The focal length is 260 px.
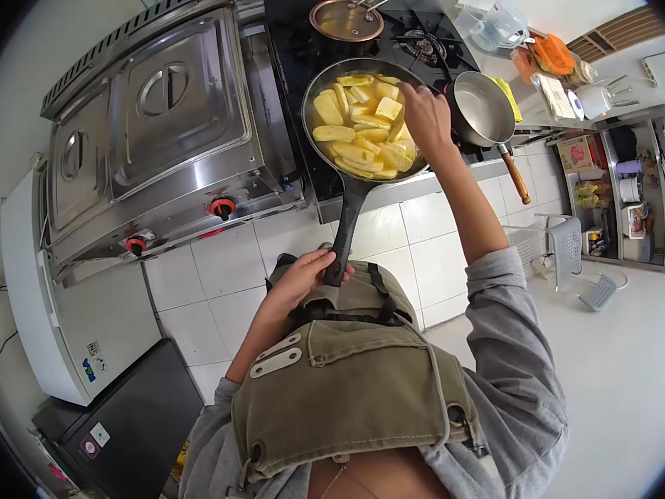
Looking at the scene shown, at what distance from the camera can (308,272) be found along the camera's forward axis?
15.19 inches

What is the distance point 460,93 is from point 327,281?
58.7 centimetres

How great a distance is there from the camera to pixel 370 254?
4.588ft

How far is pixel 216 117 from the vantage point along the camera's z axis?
12.10 inches

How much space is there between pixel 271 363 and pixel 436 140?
36.8cm

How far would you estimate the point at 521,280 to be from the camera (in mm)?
277

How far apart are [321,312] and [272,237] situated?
39.33 inches

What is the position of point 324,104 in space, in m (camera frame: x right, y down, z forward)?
(-0.019, -0.295, 0.460)

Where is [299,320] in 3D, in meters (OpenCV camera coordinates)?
(-0.056, 0.120, 0.415)

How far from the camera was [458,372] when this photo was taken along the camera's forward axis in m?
0.21

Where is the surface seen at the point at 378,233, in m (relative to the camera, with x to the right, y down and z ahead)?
(0.252, -0.091, 1.395)

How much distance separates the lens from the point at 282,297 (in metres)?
0.37

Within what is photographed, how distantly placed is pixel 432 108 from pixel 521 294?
11.65 inches

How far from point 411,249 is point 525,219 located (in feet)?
3.21

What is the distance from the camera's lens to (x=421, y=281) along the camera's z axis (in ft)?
4.65

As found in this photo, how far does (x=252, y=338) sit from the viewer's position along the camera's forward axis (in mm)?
369

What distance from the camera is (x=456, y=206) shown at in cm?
34.0
